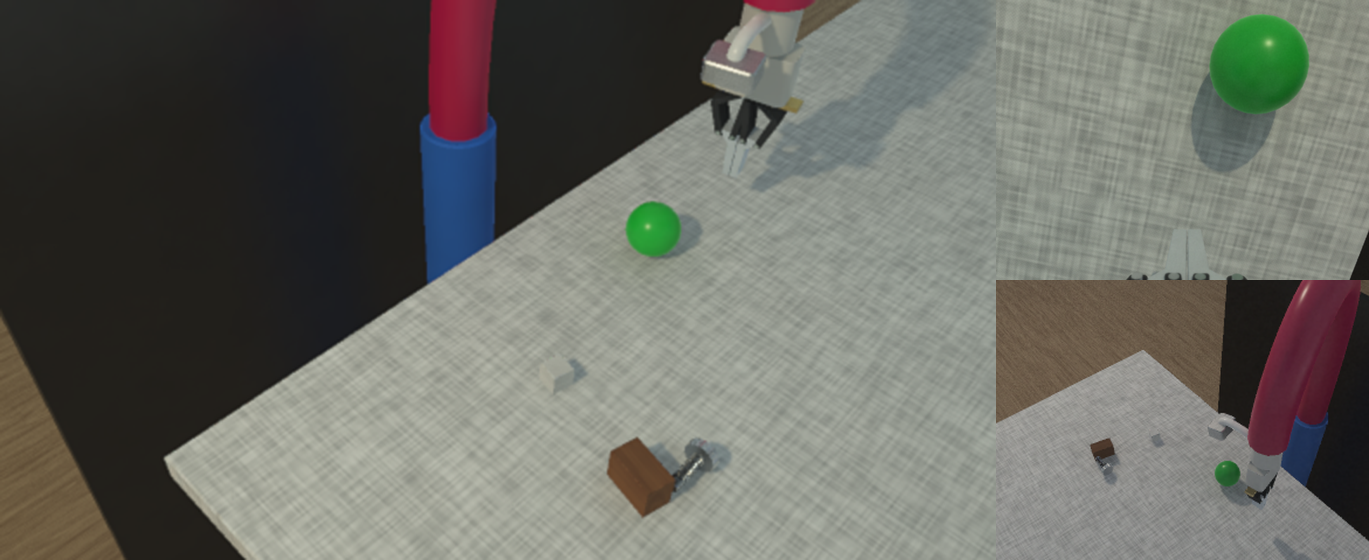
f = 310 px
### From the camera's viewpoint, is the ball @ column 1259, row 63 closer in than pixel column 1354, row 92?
Yep.

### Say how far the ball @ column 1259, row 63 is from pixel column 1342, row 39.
0.091 metres.

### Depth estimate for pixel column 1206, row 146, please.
0.221 metres.

